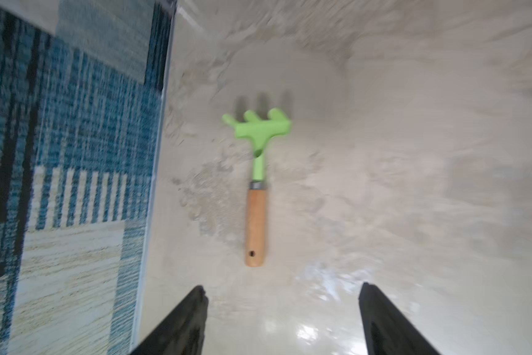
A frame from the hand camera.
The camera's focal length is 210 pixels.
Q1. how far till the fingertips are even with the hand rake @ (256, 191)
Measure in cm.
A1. 15.0 cm

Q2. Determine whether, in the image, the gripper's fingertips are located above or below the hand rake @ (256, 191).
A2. Below

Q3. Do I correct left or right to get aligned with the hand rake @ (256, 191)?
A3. Left

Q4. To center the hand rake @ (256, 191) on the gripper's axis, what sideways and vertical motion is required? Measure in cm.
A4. Left 3.7 cm; down 3.4 cm

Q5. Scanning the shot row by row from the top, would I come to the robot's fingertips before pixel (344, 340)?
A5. Yes

